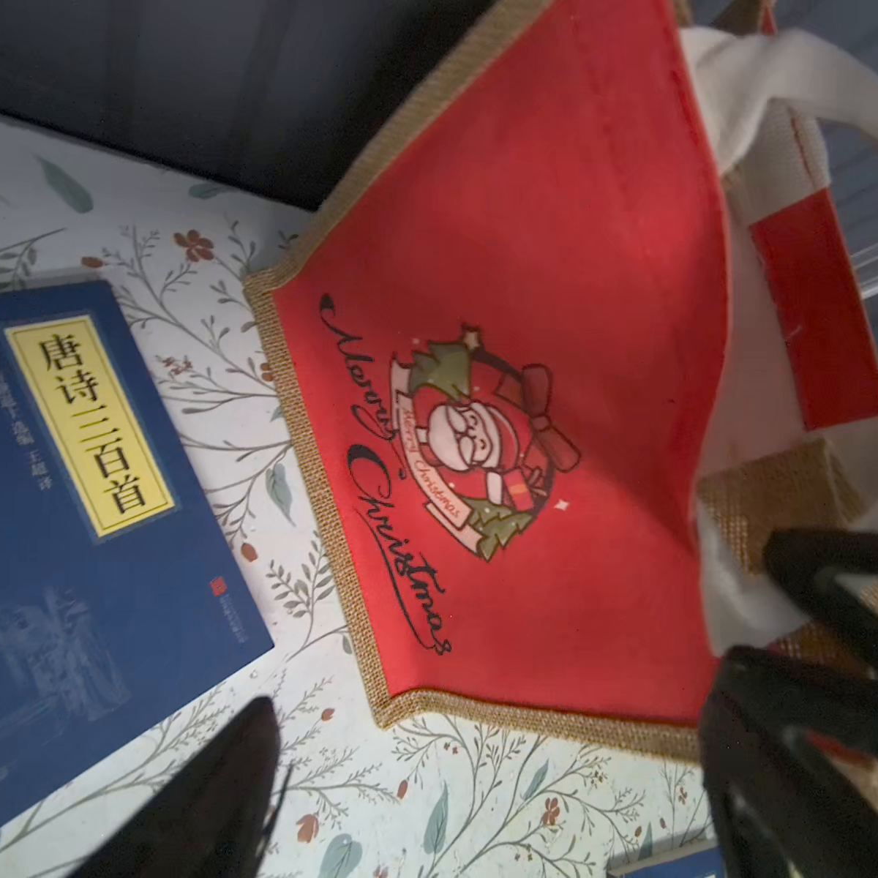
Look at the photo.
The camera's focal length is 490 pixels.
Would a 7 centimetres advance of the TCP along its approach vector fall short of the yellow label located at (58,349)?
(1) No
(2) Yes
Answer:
2
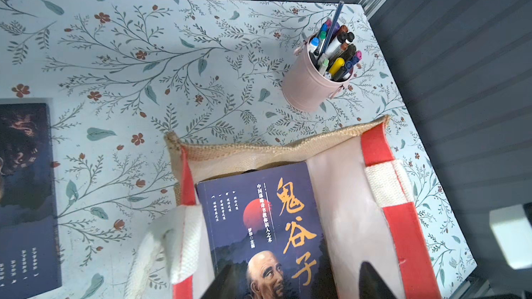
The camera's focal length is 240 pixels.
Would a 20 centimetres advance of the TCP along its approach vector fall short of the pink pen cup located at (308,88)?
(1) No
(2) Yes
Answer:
2
